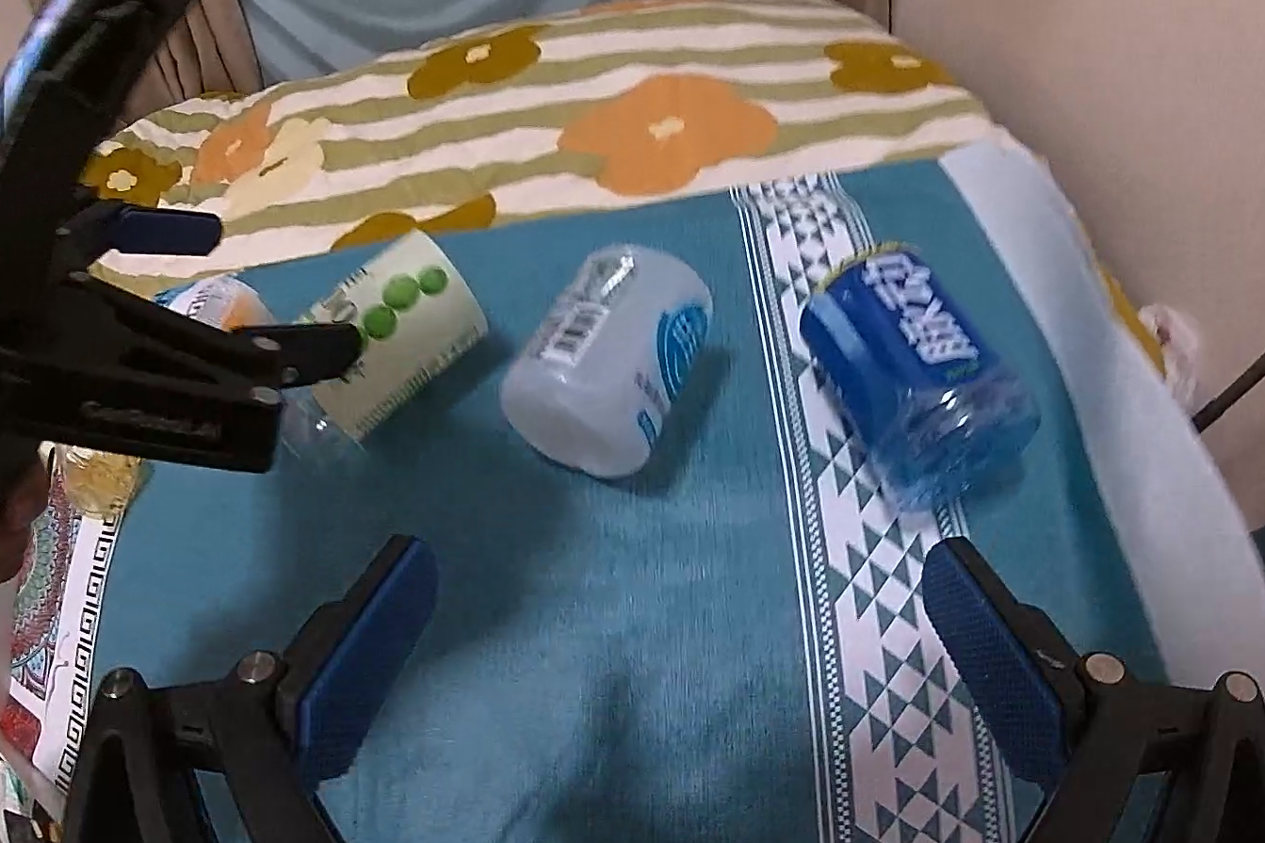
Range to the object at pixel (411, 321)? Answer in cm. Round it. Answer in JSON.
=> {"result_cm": 22}
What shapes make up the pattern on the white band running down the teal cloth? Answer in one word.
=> Triangles
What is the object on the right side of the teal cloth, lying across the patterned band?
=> A clear plastic bottle with a blue label
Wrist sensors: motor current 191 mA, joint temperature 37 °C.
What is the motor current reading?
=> 191 mA
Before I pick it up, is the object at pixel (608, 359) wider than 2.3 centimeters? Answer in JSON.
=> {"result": true}
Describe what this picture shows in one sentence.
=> Robot gripper jaws are held over several bottles or containers lying on a teal cloth, with a colourful bedspread behind them.
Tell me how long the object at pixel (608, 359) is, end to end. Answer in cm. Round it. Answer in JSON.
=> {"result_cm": 9}
